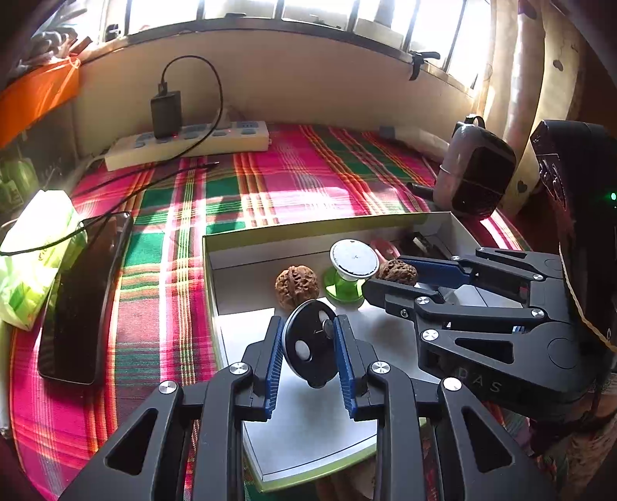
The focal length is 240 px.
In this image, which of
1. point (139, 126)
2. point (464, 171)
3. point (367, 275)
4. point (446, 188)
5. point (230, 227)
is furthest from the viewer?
point (139, 126)

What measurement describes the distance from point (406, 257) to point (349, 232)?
51 mm

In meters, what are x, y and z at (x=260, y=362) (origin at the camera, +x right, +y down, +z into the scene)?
(-0.018, 0.037, 0.081)

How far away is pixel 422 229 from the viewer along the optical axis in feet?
0.734

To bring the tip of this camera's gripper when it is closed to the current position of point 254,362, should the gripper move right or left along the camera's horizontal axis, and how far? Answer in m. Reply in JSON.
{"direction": "left", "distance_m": 0.020}

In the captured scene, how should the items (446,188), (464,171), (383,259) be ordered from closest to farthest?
(383,259) < (464,171) < (446,188)

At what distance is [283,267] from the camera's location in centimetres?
17.8

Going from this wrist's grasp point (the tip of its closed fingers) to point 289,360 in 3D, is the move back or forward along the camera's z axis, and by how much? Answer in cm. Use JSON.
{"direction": "back", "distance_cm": 2.8}

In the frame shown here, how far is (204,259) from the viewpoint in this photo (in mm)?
131

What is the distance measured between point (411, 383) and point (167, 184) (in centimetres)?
28.9

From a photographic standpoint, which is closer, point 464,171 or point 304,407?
point 304,407

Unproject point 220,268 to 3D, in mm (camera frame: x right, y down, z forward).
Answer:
(-64, 5, 167)

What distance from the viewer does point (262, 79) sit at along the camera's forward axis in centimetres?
32.8

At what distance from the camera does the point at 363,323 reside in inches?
6.28

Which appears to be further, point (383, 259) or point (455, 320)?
point (383, 259)

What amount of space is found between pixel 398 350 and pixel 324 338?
68mm

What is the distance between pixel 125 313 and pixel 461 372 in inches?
7.89

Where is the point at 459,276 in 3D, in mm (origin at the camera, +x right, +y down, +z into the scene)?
(99, 9, 133)

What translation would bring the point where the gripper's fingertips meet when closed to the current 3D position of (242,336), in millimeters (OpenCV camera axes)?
(-40, 11, 8)

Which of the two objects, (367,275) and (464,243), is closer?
(367,275)

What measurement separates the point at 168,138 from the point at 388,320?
353 millimetres

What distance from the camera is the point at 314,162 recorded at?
0.309 metres

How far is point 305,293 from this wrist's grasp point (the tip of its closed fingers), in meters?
0.020

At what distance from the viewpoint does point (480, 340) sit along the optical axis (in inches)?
2.84

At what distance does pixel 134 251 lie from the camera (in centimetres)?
16.4

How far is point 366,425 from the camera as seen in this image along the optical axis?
113 mm

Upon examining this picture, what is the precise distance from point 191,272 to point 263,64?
382 mm
